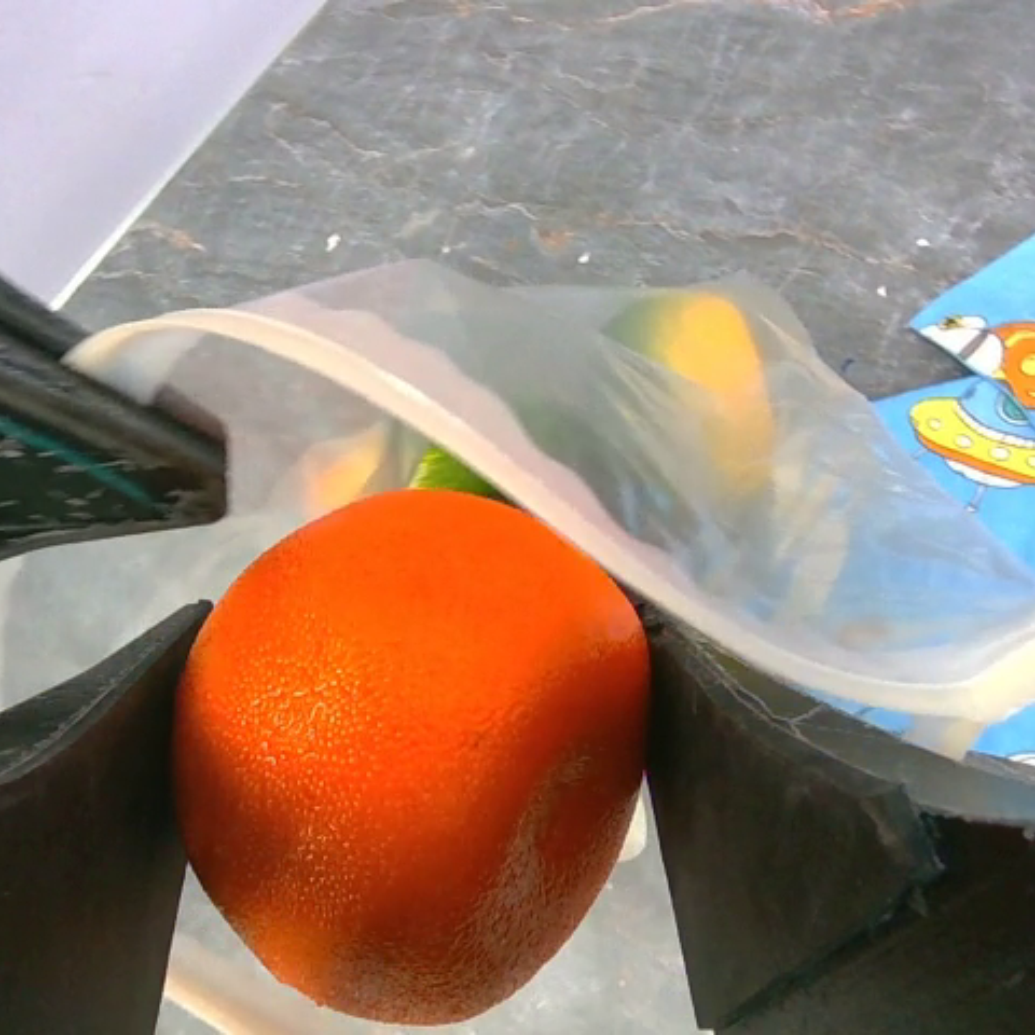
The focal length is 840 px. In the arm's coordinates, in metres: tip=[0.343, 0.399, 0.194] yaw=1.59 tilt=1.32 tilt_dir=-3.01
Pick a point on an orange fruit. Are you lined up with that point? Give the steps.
Orange fruit: at (408, 749)
Where the gripper would land if it went straight down: (425, 615)
Error right in the image ≈ 0.018 m (as if seen from straight overhead; perspective puts the point's pixel left of the landing spot)
Error up in the image ≈ -0.030 m
Image right, in the arm's axes = (cos(yaw), sin(yaw)) = (cos(1.59), sin(1.59)) = (-0.019, 1.000)
Image up, in the arm's axes = (-sin(yaw), cos(yaw)) = (-1.000, -0.019)
Move = error right · image right + error up · image up = 0.018 · (-0.019, 1.000) + (-0.030) · (-1.000, -0.019) = (0.030, 0.019) m
Target = tip + move = (0.343, 0.399) + (0.030, 0.019) = (0.373, 0.418) m
Distance to move = √(0.030² + 0.019²) = 0.036 m
Lined up (within 0.02 m)? 0.036 ≥ 0.02, so no
